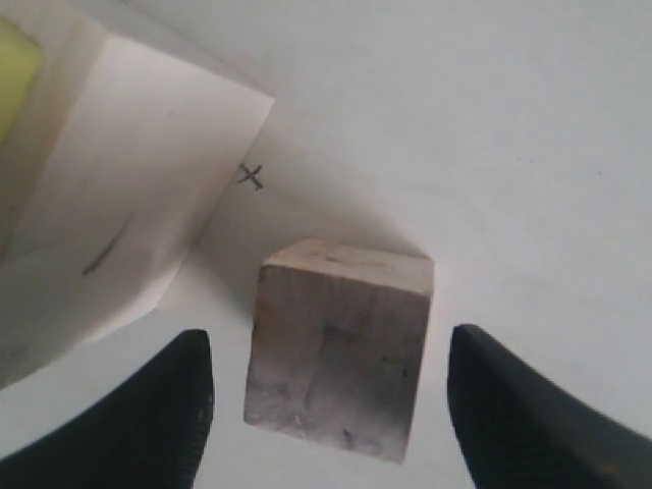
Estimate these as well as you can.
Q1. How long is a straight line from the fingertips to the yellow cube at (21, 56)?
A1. approx. 87 mm

